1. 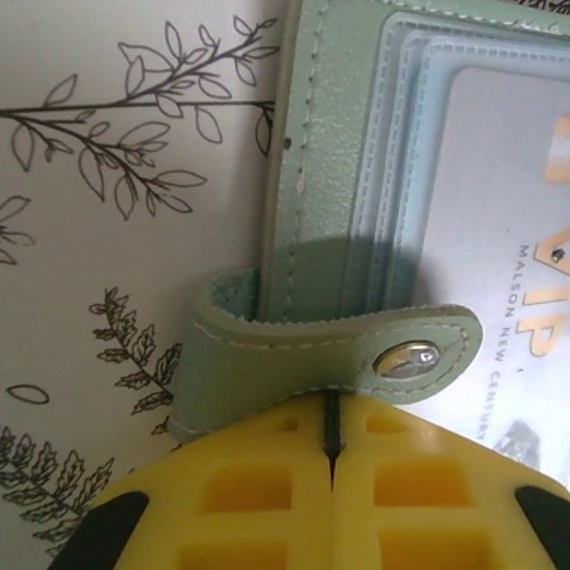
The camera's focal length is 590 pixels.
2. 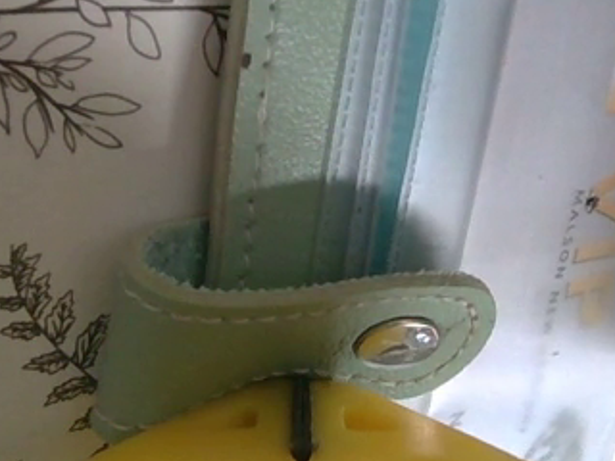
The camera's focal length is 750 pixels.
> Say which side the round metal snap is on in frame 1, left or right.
right
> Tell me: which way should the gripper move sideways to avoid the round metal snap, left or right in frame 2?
left
